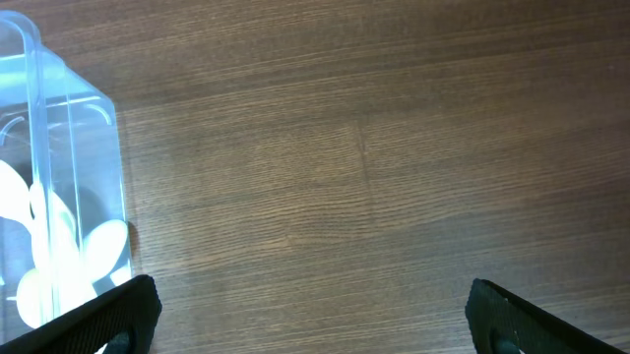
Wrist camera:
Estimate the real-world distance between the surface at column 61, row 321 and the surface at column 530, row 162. 33.0 centimetres
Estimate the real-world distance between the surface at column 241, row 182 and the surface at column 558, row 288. 28.1 centimetres
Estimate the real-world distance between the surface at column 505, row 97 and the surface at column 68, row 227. 38.8 centimetres
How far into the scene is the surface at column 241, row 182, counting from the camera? 27.7 centimetres
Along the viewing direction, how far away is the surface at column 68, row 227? 24.6 centimetres
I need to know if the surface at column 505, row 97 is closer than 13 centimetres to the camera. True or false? false
